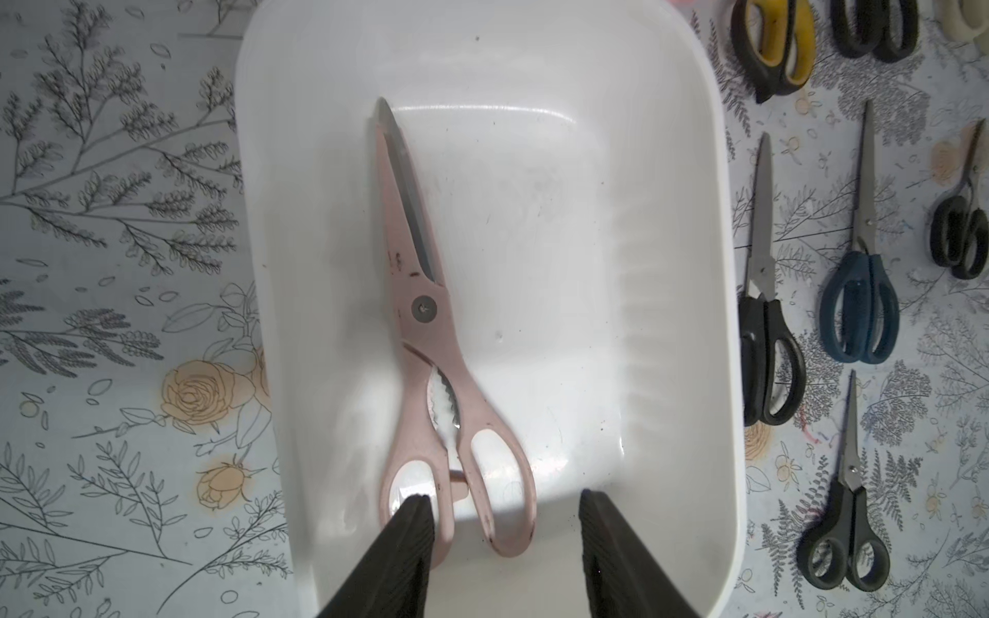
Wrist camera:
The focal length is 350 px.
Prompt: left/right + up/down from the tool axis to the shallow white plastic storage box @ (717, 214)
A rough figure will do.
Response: Right 9 cm / up 6 cm

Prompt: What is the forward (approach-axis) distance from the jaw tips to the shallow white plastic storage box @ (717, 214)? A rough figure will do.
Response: About 8 cm

